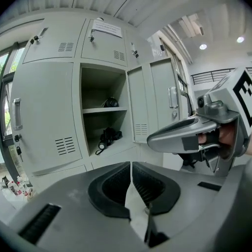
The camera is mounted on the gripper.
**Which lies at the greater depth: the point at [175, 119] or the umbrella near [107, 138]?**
umbrella near [107, 138]

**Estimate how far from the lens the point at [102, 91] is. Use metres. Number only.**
0.697

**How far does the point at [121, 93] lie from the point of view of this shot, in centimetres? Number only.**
47.7

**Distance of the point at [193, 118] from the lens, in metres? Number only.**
0.101

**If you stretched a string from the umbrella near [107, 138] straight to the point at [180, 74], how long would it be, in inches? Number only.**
195.6

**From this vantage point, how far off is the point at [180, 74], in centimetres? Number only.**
299.1

